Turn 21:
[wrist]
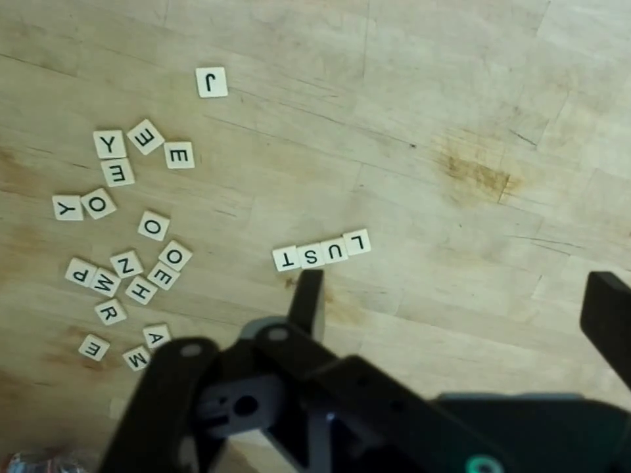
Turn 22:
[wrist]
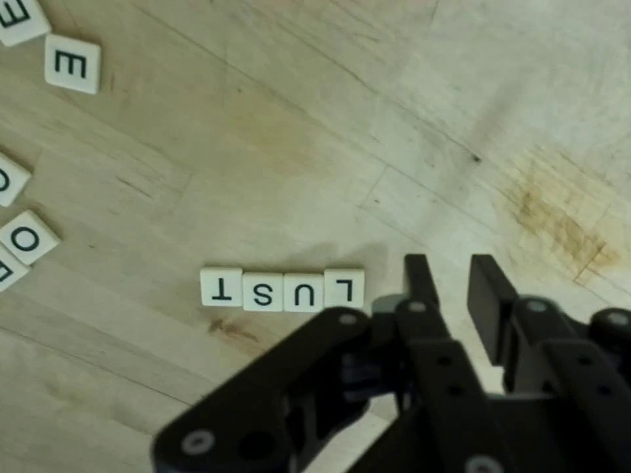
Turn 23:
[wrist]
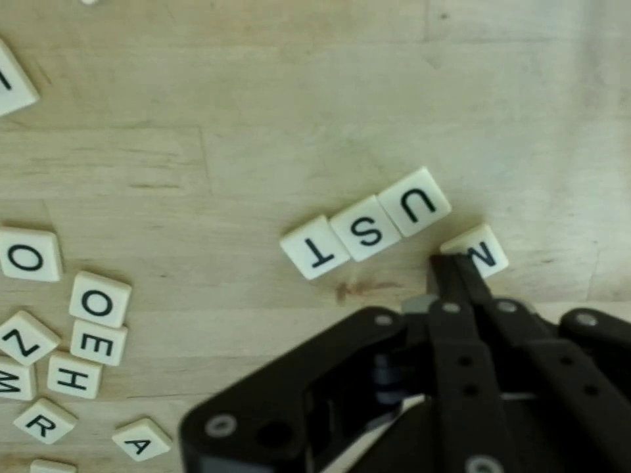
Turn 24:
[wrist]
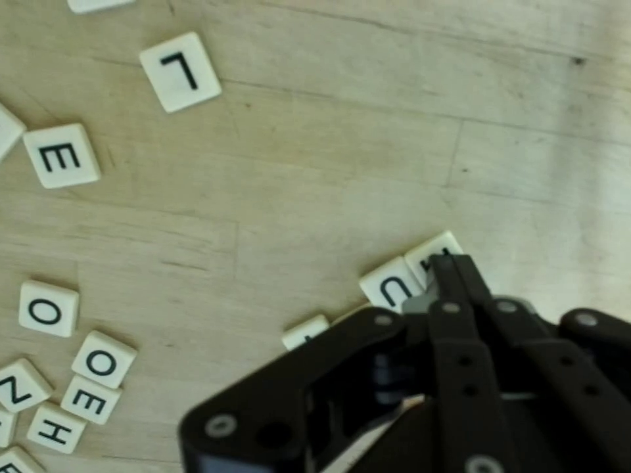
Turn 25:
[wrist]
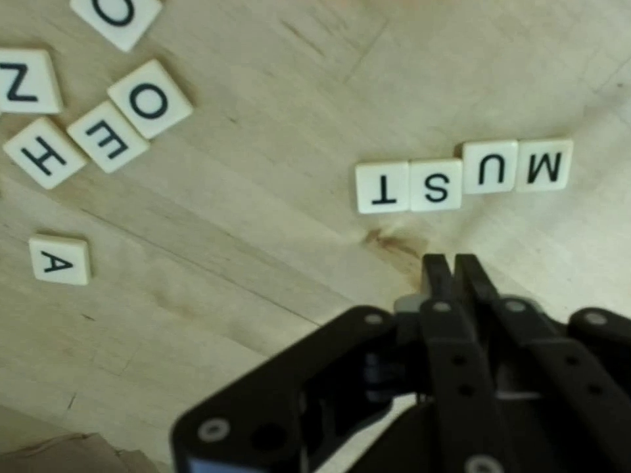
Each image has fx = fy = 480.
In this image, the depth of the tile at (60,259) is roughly 18.8 cm.
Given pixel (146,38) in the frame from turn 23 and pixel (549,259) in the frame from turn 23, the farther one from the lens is pixel (549,259) in the frame from turn 23.
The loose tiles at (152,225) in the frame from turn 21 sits 36.9 cm from the camera.
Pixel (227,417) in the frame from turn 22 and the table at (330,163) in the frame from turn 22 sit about 13.6 cm from each other.
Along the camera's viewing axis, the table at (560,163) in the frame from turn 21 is 34.3 cm out.
